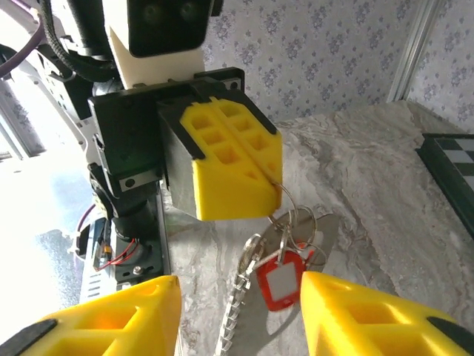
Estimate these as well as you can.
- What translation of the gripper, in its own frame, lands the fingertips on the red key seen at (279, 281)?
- Shift 1.8 centimeters right, 2.7 centimeters down and 3.0 centimeters forward.
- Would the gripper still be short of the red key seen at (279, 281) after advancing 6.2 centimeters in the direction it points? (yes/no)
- no
